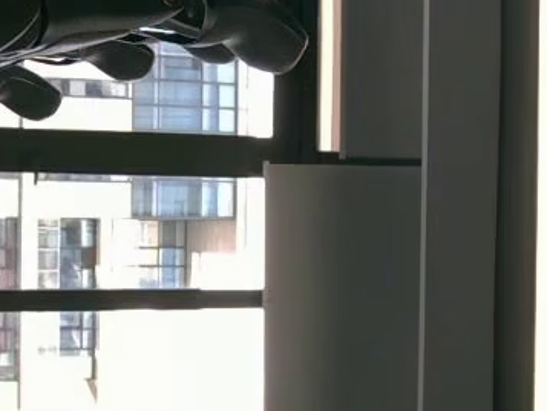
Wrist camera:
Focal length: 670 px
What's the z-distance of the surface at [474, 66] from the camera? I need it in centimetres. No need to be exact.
Roughly 261 centimetres.
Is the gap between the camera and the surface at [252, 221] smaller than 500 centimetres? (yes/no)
yes
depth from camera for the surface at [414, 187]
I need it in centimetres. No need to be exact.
About 266 centimetres from the camera.
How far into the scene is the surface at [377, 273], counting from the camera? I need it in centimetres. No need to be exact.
257 centimetres, roughly.
